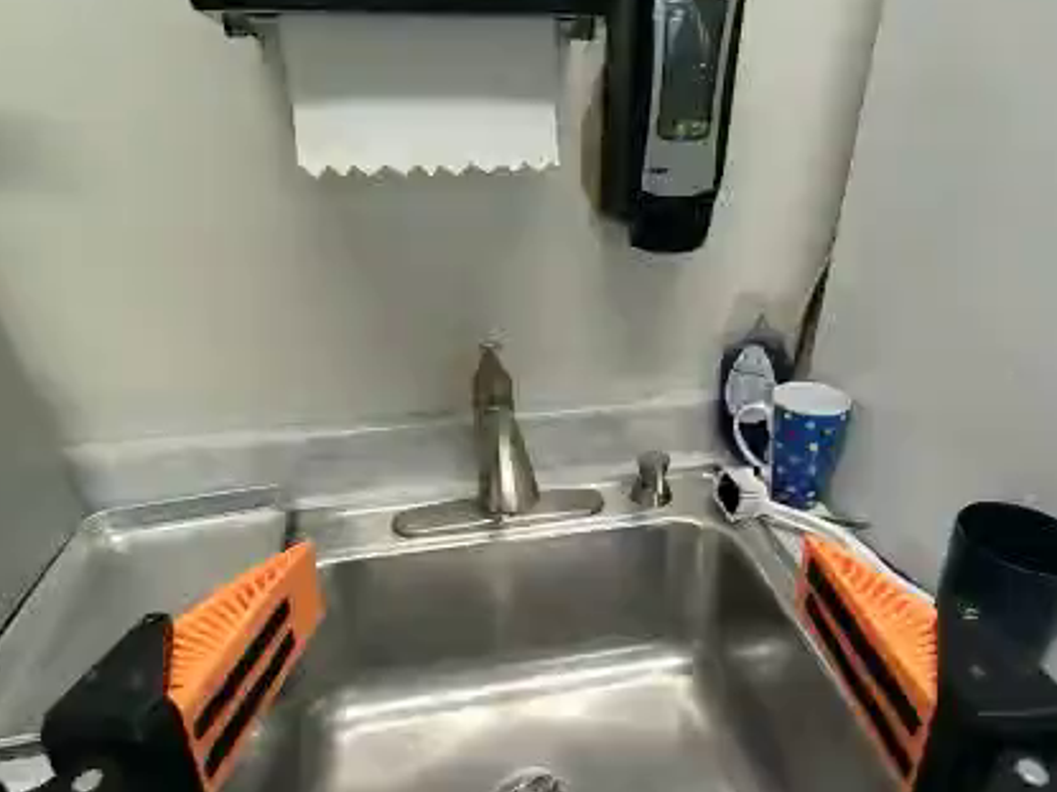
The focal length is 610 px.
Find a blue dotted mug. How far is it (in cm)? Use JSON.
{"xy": [811, 413], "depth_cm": 68.6}
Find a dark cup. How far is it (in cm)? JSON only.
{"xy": [992, 569], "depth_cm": 44.0}
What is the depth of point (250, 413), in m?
0.752
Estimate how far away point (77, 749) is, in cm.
10.1
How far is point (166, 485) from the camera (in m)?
0.741
